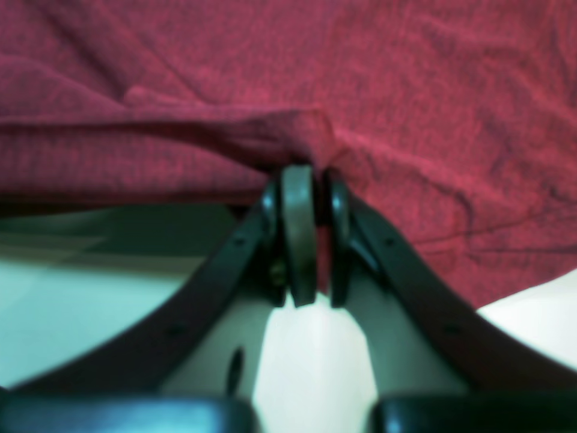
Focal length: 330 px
<question>Has point x=12, y=42 got more than 100 mm of space between it and the camera? Return JSON.</question>
<answer>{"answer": true}</answer>
<question>Do you think point x=430, y=316 or point x=333, y=394 is closer to the camera? Return JSON.</question>
<answer>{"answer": "point x=430, y=316"}</answer>
<question>Distance of point x=104, y=234 relative to point x=98, y=292, in mm? A rough figure will do. Return JSON.</question>
<answer>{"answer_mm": 27}</answer>
<question>How far away from the viewer does point x=342, y=243 sit, in mm? A rough figure will do. Return JSON.</question>
<answer>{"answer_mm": 90}</answer>
<question>How far into the scene is point x=98, y=292, counting from the camera, in mm? A rough figure will do. Return JSON.</question>
<answer>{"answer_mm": 161}</answer>
